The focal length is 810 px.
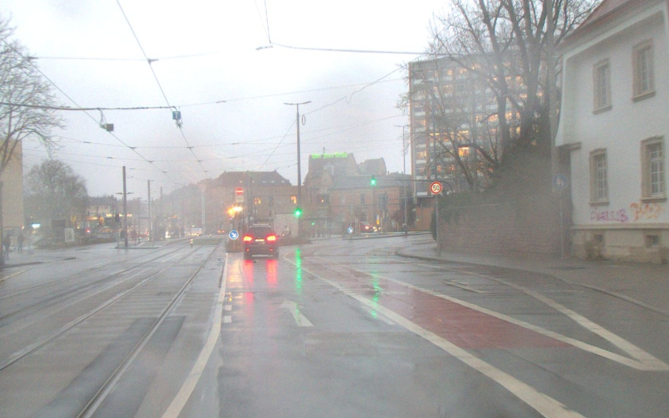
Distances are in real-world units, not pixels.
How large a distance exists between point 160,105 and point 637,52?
17.4 meters

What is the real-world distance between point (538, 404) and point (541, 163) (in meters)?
33.6

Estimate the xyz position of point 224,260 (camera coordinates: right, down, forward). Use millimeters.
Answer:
(-7446, 3298, 54749)

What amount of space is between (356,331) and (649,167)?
1837 centimetres

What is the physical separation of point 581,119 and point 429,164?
10.7 m

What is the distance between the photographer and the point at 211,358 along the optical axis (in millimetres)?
9504

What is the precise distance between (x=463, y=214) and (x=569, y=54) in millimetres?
14555

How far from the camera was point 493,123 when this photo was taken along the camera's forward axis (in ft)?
133

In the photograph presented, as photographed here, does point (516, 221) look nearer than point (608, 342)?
No

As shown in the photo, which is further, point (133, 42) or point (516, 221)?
point (516, 221)

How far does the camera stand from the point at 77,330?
40.8 feet

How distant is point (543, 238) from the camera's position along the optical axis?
32.7 meters

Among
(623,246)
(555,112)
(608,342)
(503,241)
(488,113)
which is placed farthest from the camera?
(488,113)

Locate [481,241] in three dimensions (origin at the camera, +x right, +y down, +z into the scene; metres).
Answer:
(7.56, 1.58, 41.81)

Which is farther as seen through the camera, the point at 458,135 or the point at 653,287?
the point at 458,135

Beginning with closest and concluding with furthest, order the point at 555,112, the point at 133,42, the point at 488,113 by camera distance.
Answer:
the point at 133,42, the point at 555,112, the point at 488,113

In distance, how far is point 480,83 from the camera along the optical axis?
1714 inches

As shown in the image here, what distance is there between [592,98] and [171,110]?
16090 millimetres

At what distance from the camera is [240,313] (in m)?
59.0

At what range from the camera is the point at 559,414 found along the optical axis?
22.3 feet

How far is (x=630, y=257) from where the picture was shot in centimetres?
2784

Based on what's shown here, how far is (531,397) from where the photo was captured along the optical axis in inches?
295

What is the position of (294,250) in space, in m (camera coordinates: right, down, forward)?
(-2.71, 2.71, 55.26)
